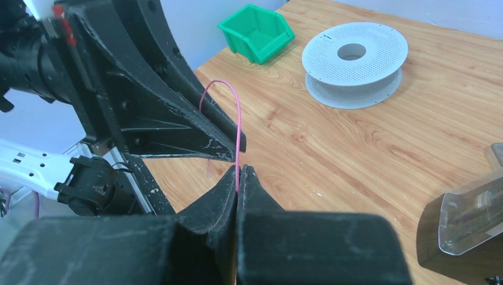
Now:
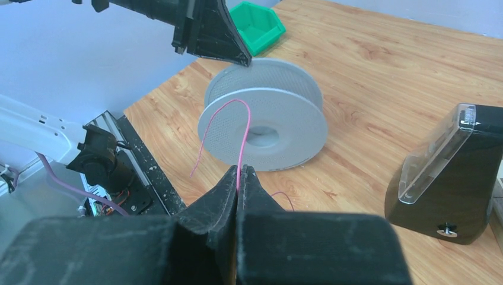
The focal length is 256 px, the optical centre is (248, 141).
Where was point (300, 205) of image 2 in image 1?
hidden
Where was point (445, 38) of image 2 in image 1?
[473, 46]
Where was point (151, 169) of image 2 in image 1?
[152, 192]
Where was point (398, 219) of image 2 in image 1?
[436, 267]
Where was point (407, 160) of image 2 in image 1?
[445, 198]
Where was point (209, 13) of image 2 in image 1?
moved
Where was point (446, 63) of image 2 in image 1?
[476, 76]
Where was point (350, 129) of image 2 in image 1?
[371, 152]
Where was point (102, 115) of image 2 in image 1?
hidden
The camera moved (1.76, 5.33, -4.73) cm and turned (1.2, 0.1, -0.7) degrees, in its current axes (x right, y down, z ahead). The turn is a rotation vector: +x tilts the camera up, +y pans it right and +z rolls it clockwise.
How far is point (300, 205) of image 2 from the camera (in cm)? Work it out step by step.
Match in image 1: hidden, so can't triangulate
Depth by eye ≈ 42.9 cm
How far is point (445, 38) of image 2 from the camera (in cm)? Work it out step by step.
Match in image 1: (473, 46)
Lens distortion: small
With the camera's turn undone = (473, 46) rotated by (-1.2, -0.1, 0.7) degrees = (472, 55)
Parallax in x = 472 - 445 = 27 px
Pixels from centre = 472 - 248 = 224 px
Depth = (focal length * move right - pixels from centre * move ahead) / parallax = (256 * 1.76 - 224 * (-4.73)) / 27 = (450.56 - (-1059.52)) / 27 = 1510.08 / 27 = 55.9 cm
